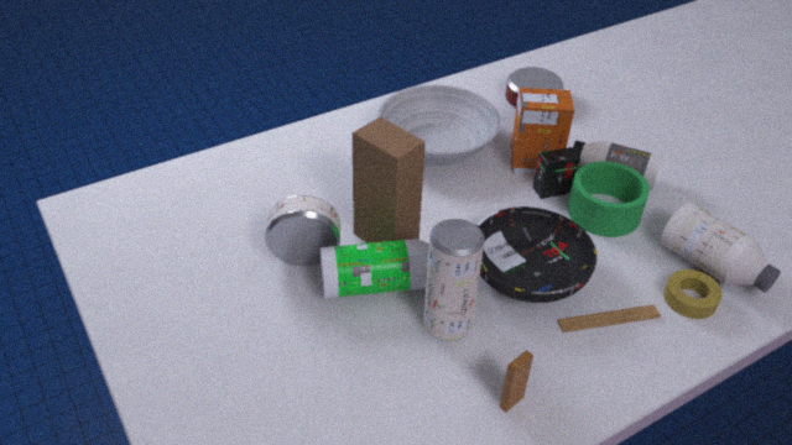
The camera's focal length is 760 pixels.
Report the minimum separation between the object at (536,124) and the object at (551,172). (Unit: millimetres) 15
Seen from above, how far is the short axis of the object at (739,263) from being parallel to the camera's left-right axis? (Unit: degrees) 41
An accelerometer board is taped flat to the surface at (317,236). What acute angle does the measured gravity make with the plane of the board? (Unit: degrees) 0
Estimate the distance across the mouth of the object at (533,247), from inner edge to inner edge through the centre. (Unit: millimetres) 138
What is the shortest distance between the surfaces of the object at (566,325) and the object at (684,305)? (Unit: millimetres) 18
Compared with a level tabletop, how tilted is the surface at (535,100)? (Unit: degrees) 1
